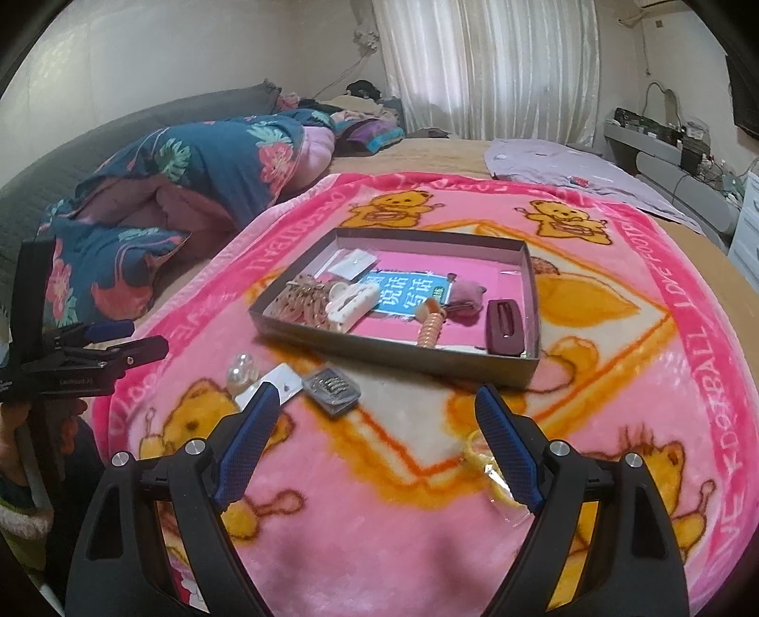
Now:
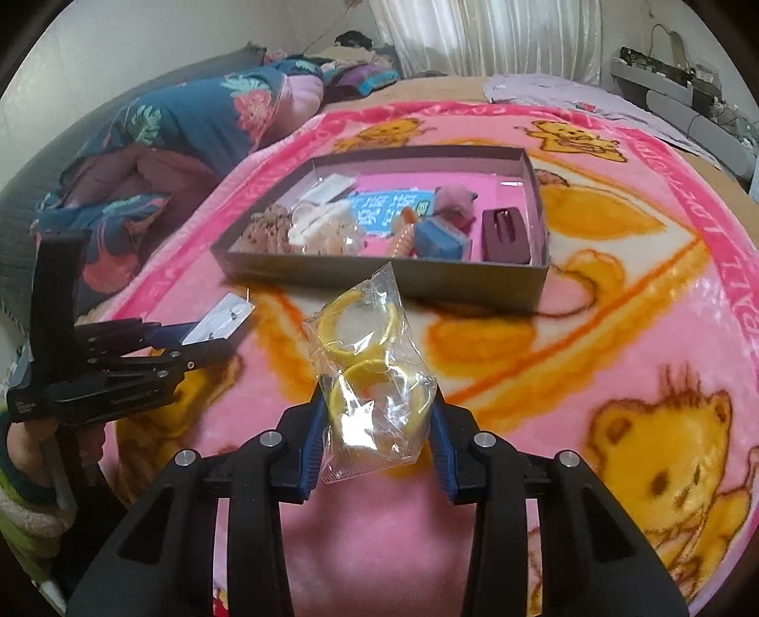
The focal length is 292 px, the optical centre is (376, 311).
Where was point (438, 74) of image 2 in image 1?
[440, 133]
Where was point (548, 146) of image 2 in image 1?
[544, 230]
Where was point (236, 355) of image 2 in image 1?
[284, 414]
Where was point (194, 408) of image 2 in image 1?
hidden
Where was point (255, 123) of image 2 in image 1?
[277, 176]
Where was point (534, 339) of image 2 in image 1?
[525, 409]
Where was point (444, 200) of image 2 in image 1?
[459, 294]
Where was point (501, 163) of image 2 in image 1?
[503, 252]
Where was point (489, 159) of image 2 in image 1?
[494, 248]
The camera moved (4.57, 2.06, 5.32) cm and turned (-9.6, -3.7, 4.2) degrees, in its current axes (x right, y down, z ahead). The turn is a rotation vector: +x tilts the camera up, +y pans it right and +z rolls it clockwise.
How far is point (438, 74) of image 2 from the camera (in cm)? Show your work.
In image 1: (440, 133)
Lens distortion: too large to triangulate
Depth by eye ≈ 178.4 cm
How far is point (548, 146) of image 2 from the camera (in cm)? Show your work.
In image 1: (544, 230)
Lens distortion: too large to triangulate
Depth by eye ≈ 35.1 cm
